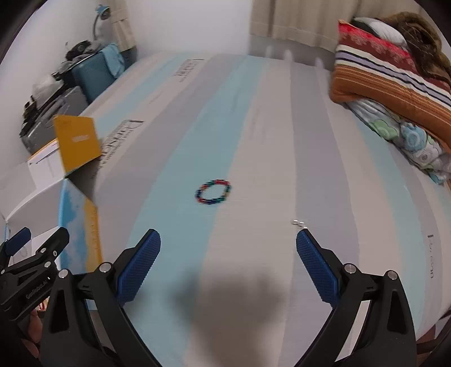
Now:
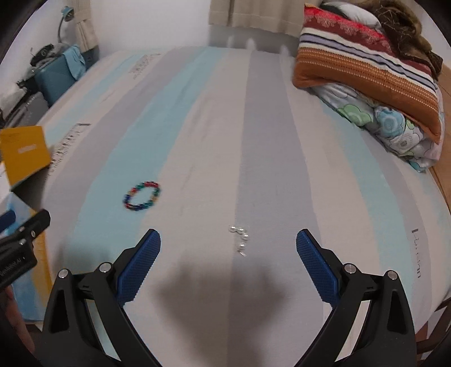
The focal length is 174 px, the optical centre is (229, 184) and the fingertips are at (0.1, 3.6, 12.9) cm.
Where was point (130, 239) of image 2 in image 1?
[204, 229]
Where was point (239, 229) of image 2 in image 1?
[300, 222]
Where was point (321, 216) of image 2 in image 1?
[358, 219]
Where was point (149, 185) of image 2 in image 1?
[219, 183]
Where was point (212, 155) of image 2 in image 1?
[271, 160]
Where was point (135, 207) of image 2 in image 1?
[208, 201]
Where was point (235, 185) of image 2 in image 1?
[293, 187]
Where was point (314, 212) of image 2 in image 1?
[353, 214]
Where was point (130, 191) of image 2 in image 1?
[202, 187]
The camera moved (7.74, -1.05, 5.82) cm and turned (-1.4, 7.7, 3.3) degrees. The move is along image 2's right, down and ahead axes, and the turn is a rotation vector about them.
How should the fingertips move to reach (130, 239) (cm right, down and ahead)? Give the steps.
In image 1: (204, 229)
Lens distortion: too large to triangulate
Depth ≈ 23.3 cm
Right of the camera ≈ -15.8 cm
Down from the camera ≈ 8.7 cm
Offset = (right, down, depth) − fingertips = (-15.8, 8.7, 23.3) − (0.1, 3.6, 12.9) = (-15.9, 5.1, 10.4) cm
Between the fingers? no
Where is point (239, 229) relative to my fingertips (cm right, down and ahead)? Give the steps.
In image 1: (300, 222)
Lens distortion: too large to triangulate
Depth ≈ 25.9 cm
Right of the camera ≈ 1.5 cm
Down from the camera ≈ 6.9 cm
Offset = (right, down, depth) − fingertips = (1.5, 6.9, 25.9) − (0.1, 3.6, 12.9) = (1.4, 3.3, 13.0) cm
Between the fingers? no
